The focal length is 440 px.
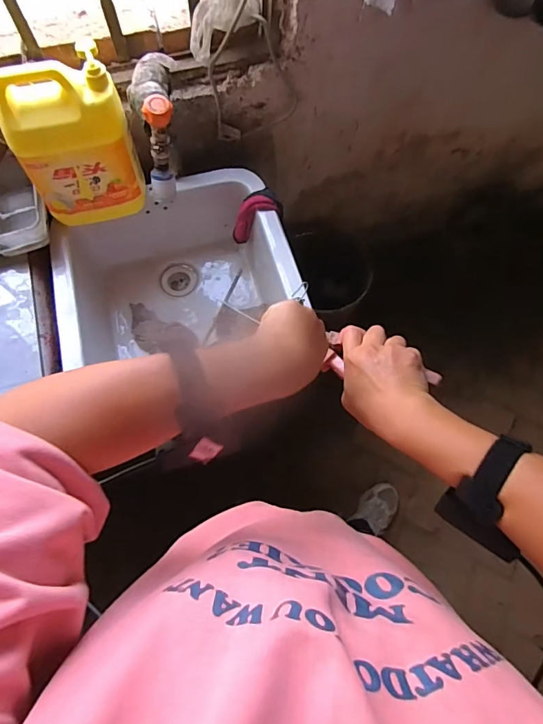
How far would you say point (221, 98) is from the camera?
792 mm

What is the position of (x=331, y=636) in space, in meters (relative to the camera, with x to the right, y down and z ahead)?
(0.027, 0.127, 0.222)

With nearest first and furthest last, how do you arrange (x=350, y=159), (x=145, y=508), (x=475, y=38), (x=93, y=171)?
(x=93, y=171), (x=475, y=38), (x=350, y=159), (x=145, y=508)

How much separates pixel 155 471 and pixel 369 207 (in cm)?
99.6

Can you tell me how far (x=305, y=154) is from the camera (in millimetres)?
998

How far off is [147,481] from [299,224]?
0.833m

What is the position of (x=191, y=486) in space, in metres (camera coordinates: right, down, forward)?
(-0.228, 0.341, 1.261)

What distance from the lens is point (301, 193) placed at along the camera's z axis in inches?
45.35

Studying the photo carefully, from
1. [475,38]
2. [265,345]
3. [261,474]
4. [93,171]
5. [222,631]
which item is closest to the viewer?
[222,631]

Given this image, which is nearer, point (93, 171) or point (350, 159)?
point (93, 171)

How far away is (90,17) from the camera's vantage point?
28.51 inches

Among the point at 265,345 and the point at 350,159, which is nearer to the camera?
the point at 265,345

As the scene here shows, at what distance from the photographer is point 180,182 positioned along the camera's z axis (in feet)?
2.906

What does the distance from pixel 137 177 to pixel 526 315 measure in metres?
1.394

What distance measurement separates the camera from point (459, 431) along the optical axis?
0.393 metres

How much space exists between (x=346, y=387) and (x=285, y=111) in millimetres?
646

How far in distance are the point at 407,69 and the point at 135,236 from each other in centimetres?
65.2

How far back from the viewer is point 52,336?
2.558 feet

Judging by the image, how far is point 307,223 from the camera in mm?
1267

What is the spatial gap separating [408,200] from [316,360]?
3.702ft

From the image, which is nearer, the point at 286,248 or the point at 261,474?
the point at 286,248

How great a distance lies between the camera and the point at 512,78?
100.7cm

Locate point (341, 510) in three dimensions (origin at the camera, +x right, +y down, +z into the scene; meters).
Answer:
(0.208, 0.443, 1.400)
